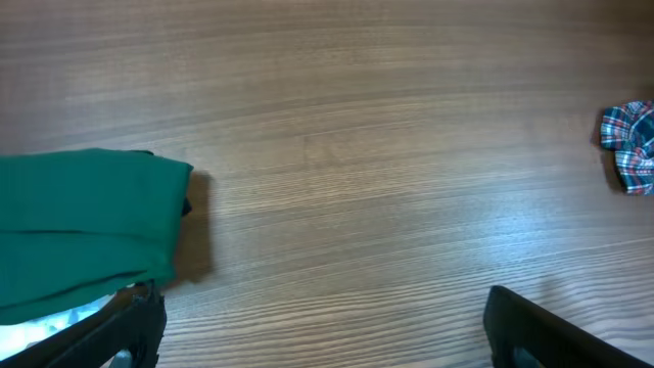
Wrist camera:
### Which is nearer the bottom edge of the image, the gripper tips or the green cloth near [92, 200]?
The gripper tips are nearer the bottom of the image than the green cloth near [92, 200].

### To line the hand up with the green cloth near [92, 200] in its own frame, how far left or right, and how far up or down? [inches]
You'd move 9.5 inches to the left and 3.6 inches down.

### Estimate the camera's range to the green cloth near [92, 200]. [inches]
13.2 inches, roughly.

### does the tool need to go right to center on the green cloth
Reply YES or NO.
NO

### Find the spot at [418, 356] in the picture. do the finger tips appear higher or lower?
The finger tips are higher in the picture.

